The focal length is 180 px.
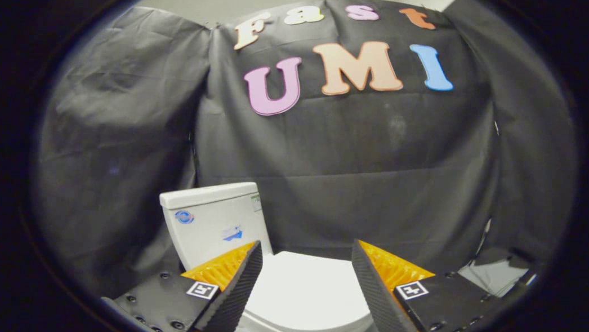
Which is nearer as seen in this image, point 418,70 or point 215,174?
point 418,70

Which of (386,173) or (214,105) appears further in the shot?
(214,105)

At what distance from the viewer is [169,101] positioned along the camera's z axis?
2.239ft

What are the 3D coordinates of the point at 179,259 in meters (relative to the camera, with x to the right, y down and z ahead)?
(-0.449, 0.392, 0.509)

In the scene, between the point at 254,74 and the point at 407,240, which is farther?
the point at 254,74

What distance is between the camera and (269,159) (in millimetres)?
793

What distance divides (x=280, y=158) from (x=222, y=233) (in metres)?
0.424

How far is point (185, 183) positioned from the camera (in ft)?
2.625

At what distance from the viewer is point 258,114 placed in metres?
0.808

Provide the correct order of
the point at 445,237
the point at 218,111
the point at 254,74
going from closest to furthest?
the point at 445,237 < the point at 254,74 < the point at 218,111

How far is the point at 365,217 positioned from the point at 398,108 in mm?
509

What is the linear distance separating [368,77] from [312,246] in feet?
2.724

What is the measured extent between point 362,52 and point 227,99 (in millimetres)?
694

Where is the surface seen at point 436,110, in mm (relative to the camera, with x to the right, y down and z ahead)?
(560, -269, 545)

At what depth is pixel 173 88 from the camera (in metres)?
0.699

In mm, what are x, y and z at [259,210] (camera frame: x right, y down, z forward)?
(-124, 177, 624)

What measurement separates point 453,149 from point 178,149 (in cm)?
123.6

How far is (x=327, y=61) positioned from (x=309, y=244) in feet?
2.923

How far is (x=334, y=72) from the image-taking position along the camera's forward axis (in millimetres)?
639

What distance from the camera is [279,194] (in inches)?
30.64

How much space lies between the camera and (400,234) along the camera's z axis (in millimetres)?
596

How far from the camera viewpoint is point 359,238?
653 mm

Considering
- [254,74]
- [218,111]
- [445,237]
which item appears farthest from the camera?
[218,111]
